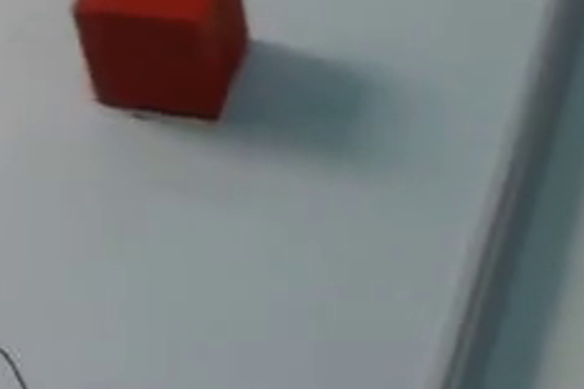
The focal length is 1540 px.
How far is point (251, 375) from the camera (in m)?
0.510
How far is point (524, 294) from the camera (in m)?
0.535
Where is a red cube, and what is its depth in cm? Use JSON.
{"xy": [160, 16], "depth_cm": 56.3}
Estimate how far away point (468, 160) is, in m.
0.571
